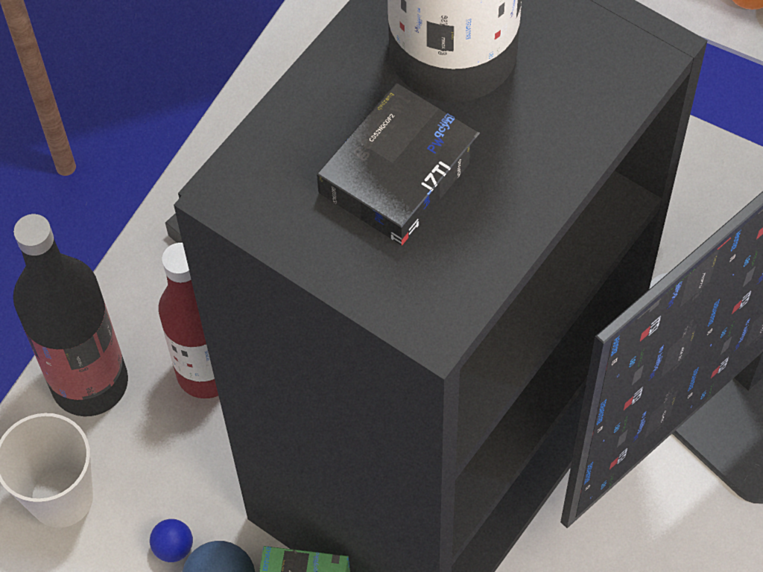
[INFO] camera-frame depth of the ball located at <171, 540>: 1.7 m
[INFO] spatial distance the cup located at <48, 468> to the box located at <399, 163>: 0.7 m
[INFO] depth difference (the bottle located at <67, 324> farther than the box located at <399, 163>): 0.4 m
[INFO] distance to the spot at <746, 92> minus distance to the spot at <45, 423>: 1.0 m
